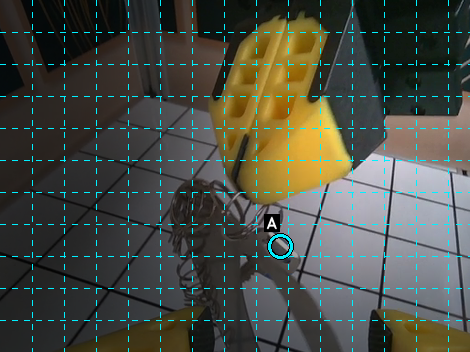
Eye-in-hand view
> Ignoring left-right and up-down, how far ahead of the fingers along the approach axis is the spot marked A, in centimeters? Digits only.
5.3
